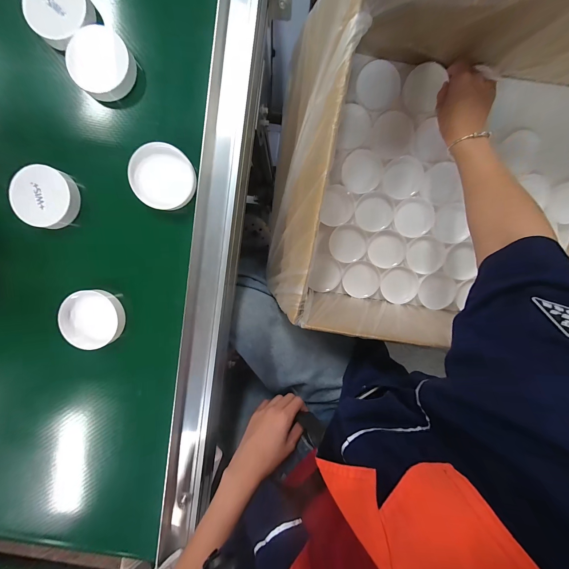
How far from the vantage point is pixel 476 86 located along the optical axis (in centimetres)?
38.5

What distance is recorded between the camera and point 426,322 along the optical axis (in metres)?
0.412

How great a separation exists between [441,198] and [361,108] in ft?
0.757

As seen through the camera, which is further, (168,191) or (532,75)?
(532,75)

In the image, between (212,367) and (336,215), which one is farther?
(336,215)

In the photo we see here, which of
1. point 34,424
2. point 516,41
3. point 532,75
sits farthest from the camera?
point 34,424

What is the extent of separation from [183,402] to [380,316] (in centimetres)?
32.6

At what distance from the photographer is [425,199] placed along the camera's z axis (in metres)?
0.512

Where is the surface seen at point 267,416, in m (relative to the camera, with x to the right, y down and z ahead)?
(-0.026, 0.207, 0.398)

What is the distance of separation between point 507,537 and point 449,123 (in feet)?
1.657

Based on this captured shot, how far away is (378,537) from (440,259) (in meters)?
0.486

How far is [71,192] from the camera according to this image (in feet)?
1.088

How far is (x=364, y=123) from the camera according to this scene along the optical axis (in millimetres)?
470

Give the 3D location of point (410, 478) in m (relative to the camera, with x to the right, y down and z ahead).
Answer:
(0.085, 0.131, 0.172)

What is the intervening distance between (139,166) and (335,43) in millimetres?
268

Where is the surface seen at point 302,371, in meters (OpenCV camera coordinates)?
(0.031, 0.152, 0.442)

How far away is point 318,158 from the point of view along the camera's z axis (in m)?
0.316

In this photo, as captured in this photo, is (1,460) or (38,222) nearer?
(38,222)

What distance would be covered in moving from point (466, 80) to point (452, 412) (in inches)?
18.37

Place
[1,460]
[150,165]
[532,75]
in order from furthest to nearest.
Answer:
[1,460] → [532,75] → [150,165]

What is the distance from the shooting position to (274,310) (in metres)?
0.438

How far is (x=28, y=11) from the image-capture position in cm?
31.0

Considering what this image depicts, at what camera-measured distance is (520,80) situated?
0.436 meters
